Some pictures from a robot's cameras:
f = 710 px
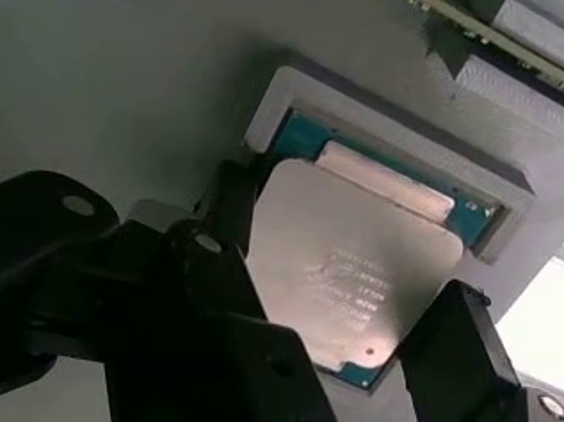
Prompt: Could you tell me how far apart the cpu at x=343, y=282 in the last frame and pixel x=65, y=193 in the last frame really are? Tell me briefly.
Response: ~6.1 cm

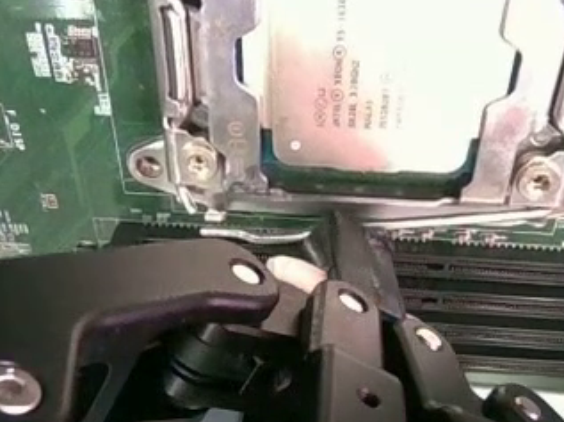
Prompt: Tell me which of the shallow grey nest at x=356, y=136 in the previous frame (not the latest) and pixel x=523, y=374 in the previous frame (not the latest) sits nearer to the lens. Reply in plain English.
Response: The shallow grey nest at x=356, y=136 in the previous frame (not the latest), it seems.

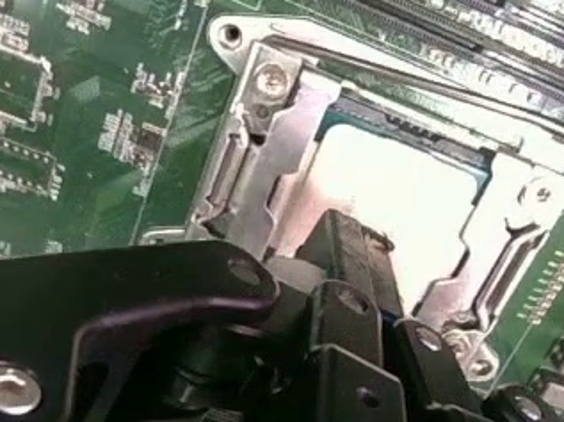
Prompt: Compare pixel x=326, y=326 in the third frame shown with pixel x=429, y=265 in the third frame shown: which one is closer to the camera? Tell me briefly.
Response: Looks like pixel x=326, y=326 in the third frame shown.

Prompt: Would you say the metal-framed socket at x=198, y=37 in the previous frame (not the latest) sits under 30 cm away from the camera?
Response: yep

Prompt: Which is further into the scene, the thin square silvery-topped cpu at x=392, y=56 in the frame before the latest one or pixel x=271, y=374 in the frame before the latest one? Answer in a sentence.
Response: The thin square silvery-topped cpu at x=392, y=56 in the frame before the latest one is farther.

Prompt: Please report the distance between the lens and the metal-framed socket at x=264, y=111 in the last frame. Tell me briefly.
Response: About 17.0 cm from the camera.

